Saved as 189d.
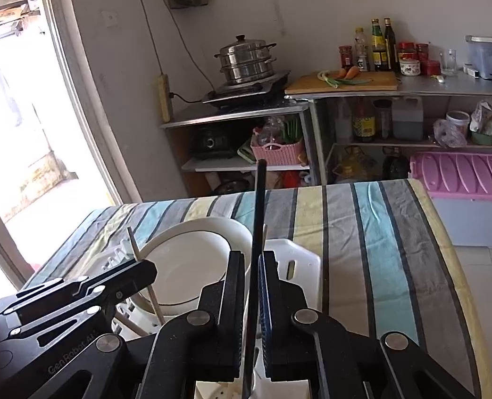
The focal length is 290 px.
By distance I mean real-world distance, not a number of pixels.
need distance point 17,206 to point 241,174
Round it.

9 ft

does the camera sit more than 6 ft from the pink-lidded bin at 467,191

no

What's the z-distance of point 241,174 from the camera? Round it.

5 ft

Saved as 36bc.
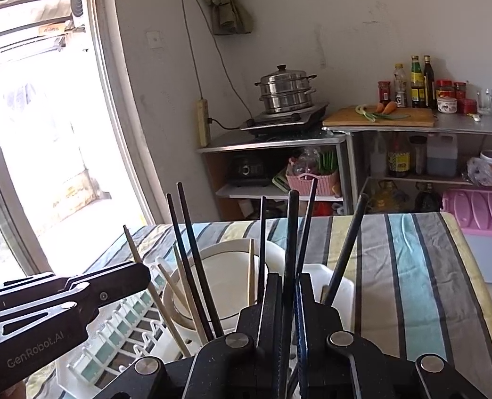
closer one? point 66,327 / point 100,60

point 66,327

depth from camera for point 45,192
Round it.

9 ft

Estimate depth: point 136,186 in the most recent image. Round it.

4 ft

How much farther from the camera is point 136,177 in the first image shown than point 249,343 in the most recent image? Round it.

4 ft

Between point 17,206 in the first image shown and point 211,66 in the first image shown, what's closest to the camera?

point 211,66 in the first image shown

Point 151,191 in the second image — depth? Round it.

4 ft

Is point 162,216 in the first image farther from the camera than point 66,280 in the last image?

yes

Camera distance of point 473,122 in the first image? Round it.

3 ft

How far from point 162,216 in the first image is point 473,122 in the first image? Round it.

4 ft

